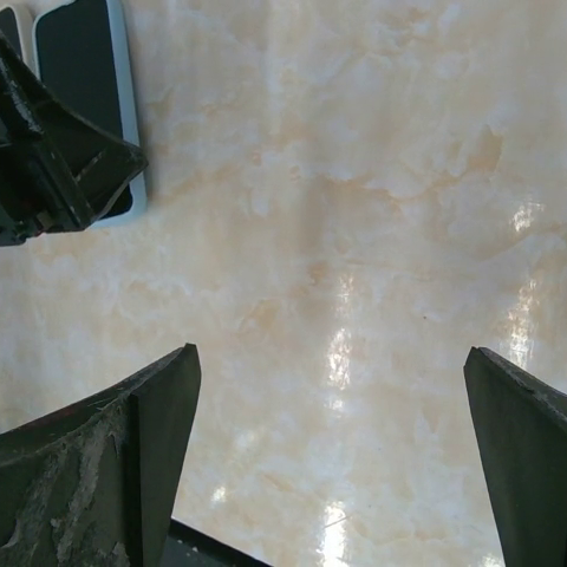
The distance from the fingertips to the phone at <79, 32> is 0.324 m.
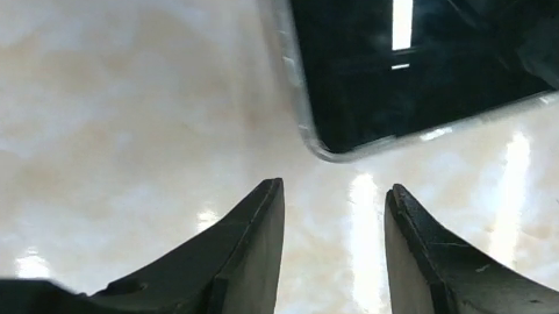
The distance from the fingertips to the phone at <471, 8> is 0.072 m.
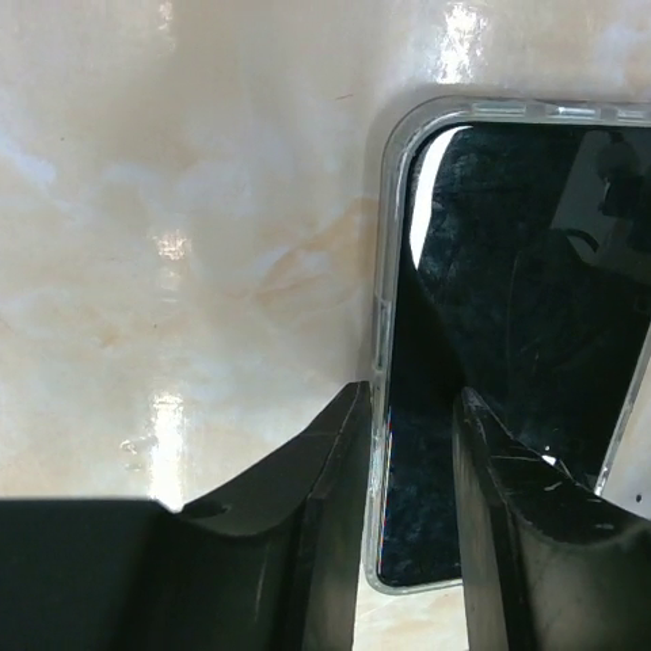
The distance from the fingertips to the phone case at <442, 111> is 0.070 m.
